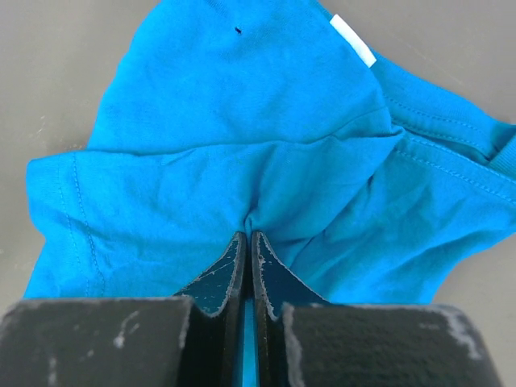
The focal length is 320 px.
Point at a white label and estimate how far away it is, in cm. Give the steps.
Pixel: (339, 24)
Edge pixels: (333, 17), (373, 63)
Size in pixels = √((373 − 333)² + (63 − 17)²) = 61 px
Actual size ≈ 2.9 cm
Distance = focal length × actual size ÷ size in pixels = 320 × 2.9 ÷ 61 = 15.2 cm
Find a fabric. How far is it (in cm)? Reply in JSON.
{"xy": [373, 176], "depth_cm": 15.4}
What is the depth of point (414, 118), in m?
0.153
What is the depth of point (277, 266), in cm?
10.0
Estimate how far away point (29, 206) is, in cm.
14.8
